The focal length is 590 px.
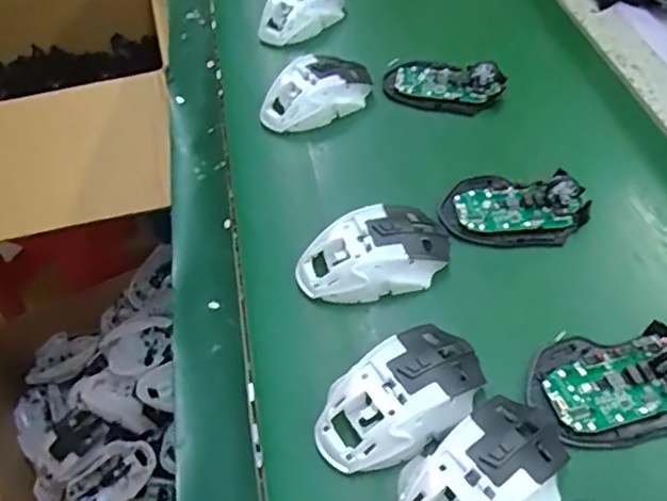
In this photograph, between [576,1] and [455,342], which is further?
[576,1]

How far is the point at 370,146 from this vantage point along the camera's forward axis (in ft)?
1.851

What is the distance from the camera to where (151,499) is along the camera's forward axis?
761mm

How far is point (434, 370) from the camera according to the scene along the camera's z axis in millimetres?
368

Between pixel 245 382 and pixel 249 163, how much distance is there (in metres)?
0.227

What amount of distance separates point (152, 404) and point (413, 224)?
47.7cm

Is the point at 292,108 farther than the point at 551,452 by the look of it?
Yes

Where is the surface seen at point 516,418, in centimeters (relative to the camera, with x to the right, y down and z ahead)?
(11.2, 10.3, 36.2)

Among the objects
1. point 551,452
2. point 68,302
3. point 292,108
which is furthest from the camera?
point 68,302

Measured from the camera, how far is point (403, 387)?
362mm

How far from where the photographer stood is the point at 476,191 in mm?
495

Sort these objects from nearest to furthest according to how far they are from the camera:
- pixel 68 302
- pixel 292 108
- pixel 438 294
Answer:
1. pixel 438 294
2. pixel 292 108
3. pixel 68 302

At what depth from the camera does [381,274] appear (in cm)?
43.2

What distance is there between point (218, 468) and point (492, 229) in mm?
270

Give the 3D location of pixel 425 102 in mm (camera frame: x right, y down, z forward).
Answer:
(90, -145, 581)

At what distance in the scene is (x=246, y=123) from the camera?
0.579 m

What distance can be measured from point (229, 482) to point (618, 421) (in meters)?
0.246

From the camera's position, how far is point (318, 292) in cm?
43.9

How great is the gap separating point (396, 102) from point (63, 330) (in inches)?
25.18

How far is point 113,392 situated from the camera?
0.768 metres

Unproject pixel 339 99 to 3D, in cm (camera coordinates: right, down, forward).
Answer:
(0.6, -14.3, 56.2)

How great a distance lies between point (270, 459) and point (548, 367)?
194mm
